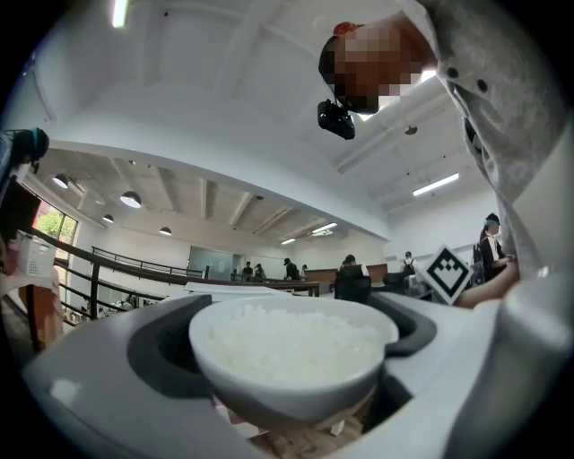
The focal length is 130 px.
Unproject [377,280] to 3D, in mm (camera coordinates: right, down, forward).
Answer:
(3464, 2001, 4541)

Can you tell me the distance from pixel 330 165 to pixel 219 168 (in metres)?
2.628

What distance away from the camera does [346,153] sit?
2.942 m

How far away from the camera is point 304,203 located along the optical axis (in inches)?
88.16

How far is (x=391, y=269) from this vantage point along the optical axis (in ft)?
13.825

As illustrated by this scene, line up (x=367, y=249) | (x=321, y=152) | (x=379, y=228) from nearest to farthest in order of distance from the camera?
(x=321, y=152)
(x=379, y=228)
(x=367, y=249)

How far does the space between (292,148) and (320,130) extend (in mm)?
737

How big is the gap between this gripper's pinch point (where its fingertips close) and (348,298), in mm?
1878

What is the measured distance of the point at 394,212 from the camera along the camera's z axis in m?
4.499

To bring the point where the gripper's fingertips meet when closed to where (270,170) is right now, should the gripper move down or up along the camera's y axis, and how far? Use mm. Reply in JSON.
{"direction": "up", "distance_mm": 977}

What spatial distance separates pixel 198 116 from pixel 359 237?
654.5cm

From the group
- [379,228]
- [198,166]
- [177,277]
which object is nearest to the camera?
[177,277]

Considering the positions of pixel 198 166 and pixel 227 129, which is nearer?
pixel 198 166

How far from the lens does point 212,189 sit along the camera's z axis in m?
4.473

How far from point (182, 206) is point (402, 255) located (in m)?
9.489

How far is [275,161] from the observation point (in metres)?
2.153

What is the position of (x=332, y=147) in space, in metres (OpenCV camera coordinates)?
(1.035, -1.919, 2.818)

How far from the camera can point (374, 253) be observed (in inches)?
195.27

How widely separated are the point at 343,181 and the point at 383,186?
1687 millimetres

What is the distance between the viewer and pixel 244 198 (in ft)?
15.868

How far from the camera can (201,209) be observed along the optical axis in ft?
18.779

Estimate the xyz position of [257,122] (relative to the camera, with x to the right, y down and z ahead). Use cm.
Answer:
(-58.8, -207.2, 219.4)

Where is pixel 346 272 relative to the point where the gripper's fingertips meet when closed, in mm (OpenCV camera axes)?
(810, 565, 1650)

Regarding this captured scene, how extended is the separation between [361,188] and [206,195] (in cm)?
556.3

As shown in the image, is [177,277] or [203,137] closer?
[177,277]

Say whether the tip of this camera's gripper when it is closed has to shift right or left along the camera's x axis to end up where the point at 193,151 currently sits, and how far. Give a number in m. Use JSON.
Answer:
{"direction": "left", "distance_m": 1.252}

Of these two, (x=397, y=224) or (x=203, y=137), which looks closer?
(x=203, y=137)
